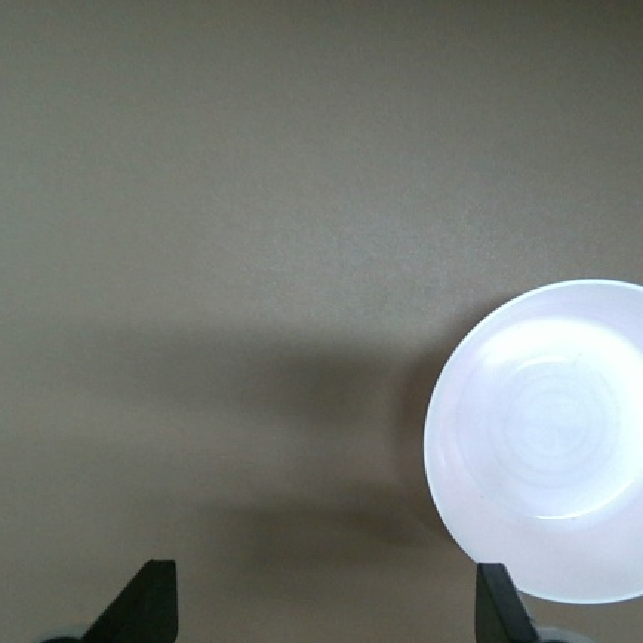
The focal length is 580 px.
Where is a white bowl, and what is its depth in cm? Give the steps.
Position in the image: (590, 422)
Endpoints: (588, 280), (588, 602)
Span in pixels = 602 - 280 = 322 px
Real span ~ 12.4 cm
Distance from the camera = focal length * real span / span in pixels = 580 * 12.4 / 322 = 22.3 cm
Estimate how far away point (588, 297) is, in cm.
23.1
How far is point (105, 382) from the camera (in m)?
0.250
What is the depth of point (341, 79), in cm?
23.8
